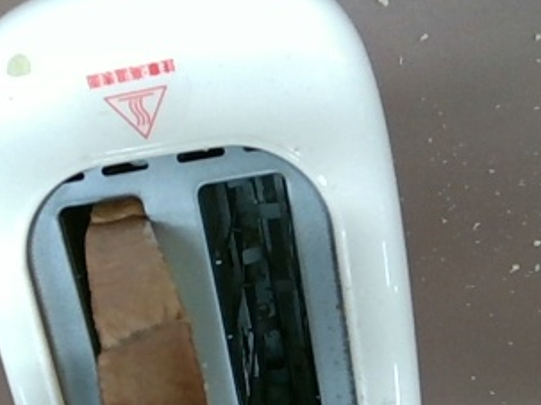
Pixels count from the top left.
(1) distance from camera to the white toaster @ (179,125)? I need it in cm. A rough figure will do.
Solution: It's 19 cm away.
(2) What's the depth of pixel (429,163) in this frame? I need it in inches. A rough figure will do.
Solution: Estimated at 14 in.
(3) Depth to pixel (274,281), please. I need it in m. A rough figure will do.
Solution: Estimated at 0.22 m.
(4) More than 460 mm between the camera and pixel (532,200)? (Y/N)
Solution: N
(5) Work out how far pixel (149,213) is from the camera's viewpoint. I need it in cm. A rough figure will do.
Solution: About 20 cm.
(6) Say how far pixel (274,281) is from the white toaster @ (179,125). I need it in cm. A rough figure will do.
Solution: Just about 6 cm.
